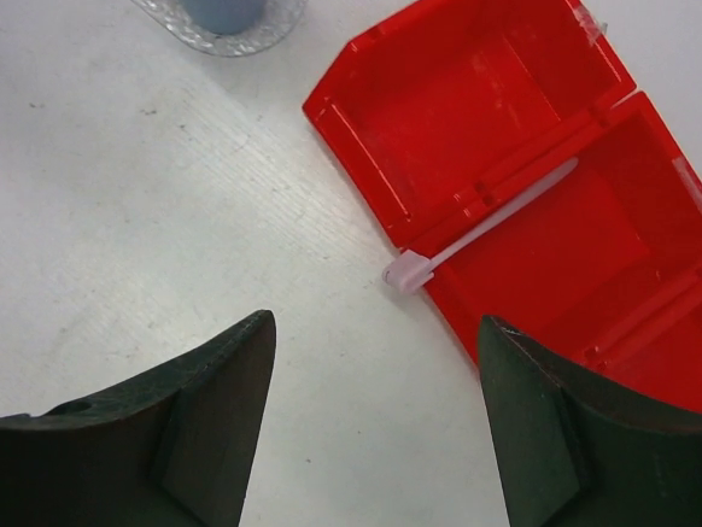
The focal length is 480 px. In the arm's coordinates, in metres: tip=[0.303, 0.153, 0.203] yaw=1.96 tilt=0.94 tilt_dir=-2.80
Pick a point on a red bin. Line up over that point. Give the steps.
Red bin: at (471, 98)
Spot straight below the gripper: (356, 310)
Gap right in the image: about 0.086 m
Gap up in the image: about 0.162 m
Image right, in the arm's axes = (cos(yaw), sin(yaw)) = (cos(1.96), sin(1.96)) = (-0.379, 0.925)
Image up, in the arm's axes = (-sin(yaw), cos(yaw)) = (-0.925, -0.379)
Move = gap right * image right + gap up * image up = 0.086 * (-0.379, 0.925) + 0.162 * (-0.925, -0.379) = (-0.182, 0.018) m
New position = tip + move = (0.303, 0.153) + (-0.182, 0.018) = (0.121, 0.171) m
Length of the move = sqrt((-0.182)^2 + 0.018^2) = 0.183 m
Lined up before moving (within 0.02 m)? 0.183 >= 0.02, so no
